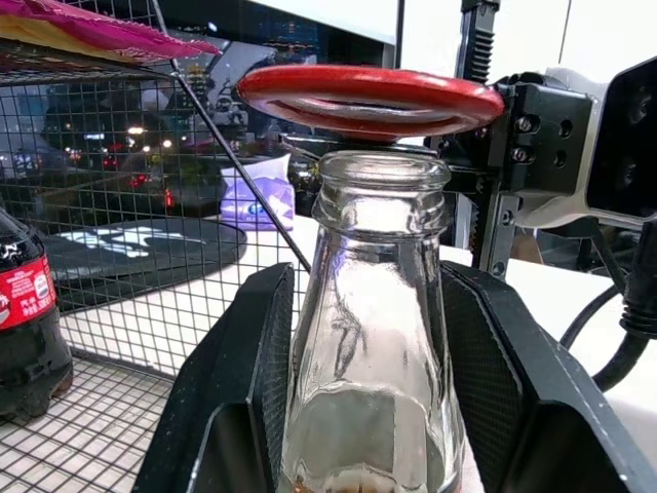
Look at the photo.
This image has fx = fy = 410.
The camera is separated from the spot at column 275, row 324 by 0.088 metres.
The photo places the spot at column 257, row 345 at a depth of 0.071 metres.
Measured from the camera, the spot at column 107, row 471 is 0.215 metres away.
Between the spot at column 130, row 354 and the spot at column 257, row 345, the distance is 0.295 metres.
